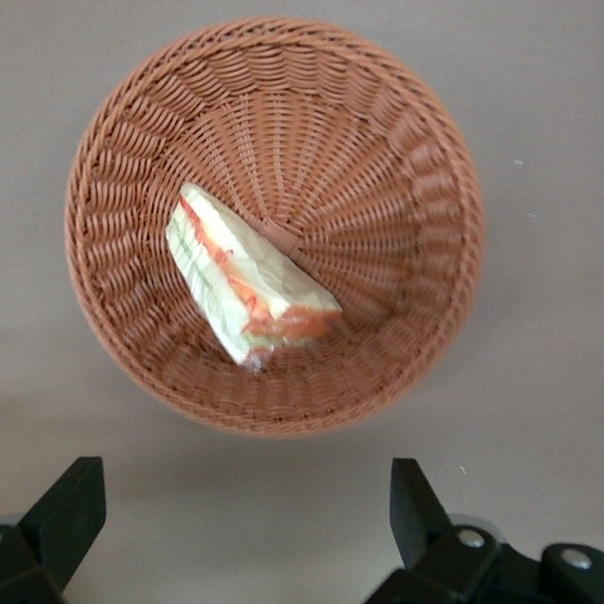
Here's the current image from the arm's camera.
The sandwich at <246, 282> doesn't move. Which direction in the frame, up or down, does the round wicker basket at <409, 139> have to travel to reach it? Return JSON. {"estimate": "down"}
When the round wicker basket at <409, 139> is moved to the sandwich at <246, 282>, does it go right or left in the photo? Return JSON. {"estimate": "left"}
Given a maximum jaw aperture of 20 cm, is the round wicker basket at <409, 139> narrow enough to be grasped between the jaws? Return JSON. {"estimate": false}
